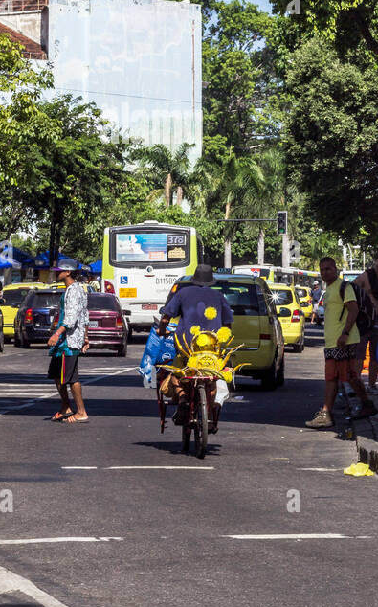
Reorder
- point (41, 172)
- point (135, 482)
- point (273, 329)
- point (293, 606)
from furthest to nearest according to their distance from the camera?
point (41, 172)
point (273, 329)
point (135, 482)
point (293, 606)

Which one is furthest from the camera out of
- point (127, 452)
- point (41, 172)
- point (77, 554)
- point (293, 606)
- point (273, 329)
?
point (41, 172)

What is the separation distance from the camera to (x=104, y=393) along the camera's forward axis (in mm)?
24938

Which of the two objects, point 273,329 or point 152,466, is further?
point 273,329

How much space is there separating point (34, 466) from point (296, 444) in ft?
11.4

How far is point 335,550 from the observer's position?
9.42 m

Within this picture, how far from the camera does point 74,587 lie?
8.18m

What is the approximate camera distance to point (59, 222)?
58.9m

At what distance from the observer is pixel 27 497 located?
11.8 metres

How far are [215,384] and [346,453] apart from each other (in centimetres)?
145

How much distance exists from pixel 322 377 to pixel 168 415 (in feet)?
38.4

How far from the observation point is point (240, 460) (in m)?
14.8

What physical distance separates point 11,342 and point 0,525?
123 ft

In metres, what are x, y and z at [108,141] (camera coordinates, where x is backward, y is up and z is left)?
(-68.75, 6.70, 3.33)

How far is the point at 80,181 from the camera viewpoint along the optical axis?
191ft

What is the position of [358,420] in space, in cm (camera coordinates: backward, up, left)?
(-1825, -126, -183)

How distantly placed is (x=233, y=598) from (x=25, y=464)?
6.43 m

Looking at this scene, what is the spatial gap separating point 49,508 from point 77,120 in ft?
161

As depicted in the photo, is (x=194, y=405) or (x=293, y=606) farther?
(x=194, y=405)

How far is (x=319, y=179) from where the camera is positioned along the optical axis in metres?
47.4

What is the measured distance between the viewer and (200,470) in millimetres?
13857

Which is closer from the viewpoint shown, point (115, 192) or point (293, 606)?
point (293, 606)

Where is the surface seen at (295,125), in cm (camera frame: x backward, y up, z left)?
(-4652, 496, -298)
